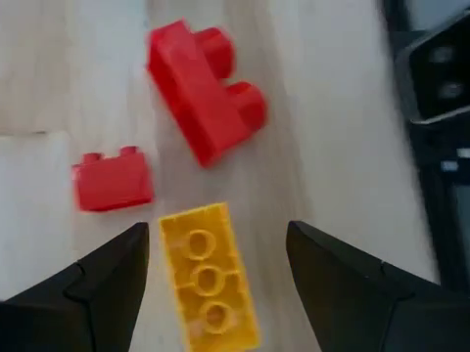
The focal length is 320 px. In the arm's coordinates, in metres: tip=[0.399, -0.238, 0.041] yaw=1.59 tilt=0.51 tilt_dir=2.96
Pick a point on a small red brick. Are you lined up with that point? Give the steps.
Small red brick: pixel (112, 181)
Going straight down, the gripper lands at: (208, 232)
Error right in the picture ≈ -0.042 m
Error up in the picture ≈ 0.021 m
Picture right, in the arm's axes = (cos(yaw), sin(yaw)) = (cos(1.59), sin(1.59)) = (-0.019, 1.000)
Picture up, in the arm's axes = (-sin(yaw), cos(yaw)) = (-1.000, -0.019)
Move = error right × picture right + error up × picture up = -0.042 × (-0.019, 1.000) + 0.021 × (-1.000, -0.019) = (-0.020, -0.042) m
New position = tip + move = (0.399, -0.238) + (-0.020, -0.042) = (0.379, -0.280) m
Length of the move = √((-0.020)² + (-0.042)²) = 0.047 m
Lined up (within 0.02 m)? 0.047 ≥ 0.02, so no
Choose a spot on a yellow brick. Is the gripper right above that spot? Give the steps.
Yellow brick: pixel (208, 284)
Going straight down, the gripper lands at: (208, 232)
Error right in the picture ≈ 0.000 m
Error up in the picture ≈ -0.023 m
Picture right, in the arm's axes = (cos(yaw), sin(yaw)) = (cos(1.59), sin(1.59)) = (-0.019, 1.000)
Picture up, in the arm's axes = (-sin(yaw), cos(yaw)) = (-1.000, -0.019)
Move = error right × picture right + error up × picture up = 0.000 × (-0.019, 1.000) + (-0.023) × (-1.000, -0.019) = (0.023, 0.000) m
New position = tip + move = (0.399, -0.238) + (0.023, 0.000) = (0.422, -0.238) m
Length of the move = √(0.023² + 0.000²) = 0.023 m
Lined up (within 0.02 m)? 0.023 ≥ 0.02, so no
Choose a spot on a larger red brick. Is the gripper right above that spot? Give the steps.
Larger red brick: pixel (205, 93)
Going straight down, the gripper lands at: (208, 232)
Error right in the picture ≈ -0.003 m
Error up in the picture ≈ 0.060 m
Picture right, in the arm's axes = (cos(yaw), sin(yaw)) = (cos(1.59), sin(1.59)) = (-0.019, 1.000)
Picture up, in the arm's axes = (-sin(yaw), cos(yaw)) = (-1.000, -0.019)
Move = error right × picture right + error up × picture up = -0.003 × (-0.019, 1.000) + 0.060 × (-1.000, -0.019) = (-0.060, -0.004) m
New position = tip + move = (0.399, -0.238) + (-0.060, -0.004) = (0.339, -0.242) m
Length of the move = √((-0.060)² + (-0.004)²) = 0.060 m
Lined up (within 0.02 m)? 0.060 ≥ 0.02, so no
